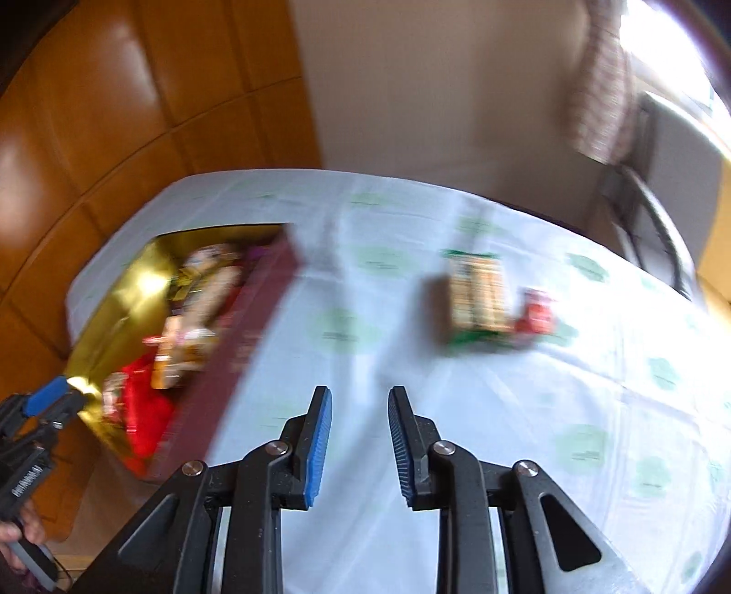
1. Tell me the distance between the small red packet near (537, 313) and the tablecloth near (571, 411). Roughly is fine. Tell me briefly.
approx 9 centimetres
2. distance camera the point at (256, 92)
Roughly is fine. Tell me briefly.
Roughly 82 centimetres from the viewpoint.
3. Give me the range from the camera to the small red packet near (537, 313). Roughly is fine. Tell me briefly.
Approximately 20 centimetres.
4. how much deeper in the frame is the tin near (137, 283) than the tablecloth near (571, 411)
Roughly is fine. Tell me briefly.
16 centimetres, approximately.
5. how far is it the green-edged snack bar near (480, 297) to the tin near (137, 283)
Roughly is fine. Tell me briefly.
My estimate is 45 centimetres.
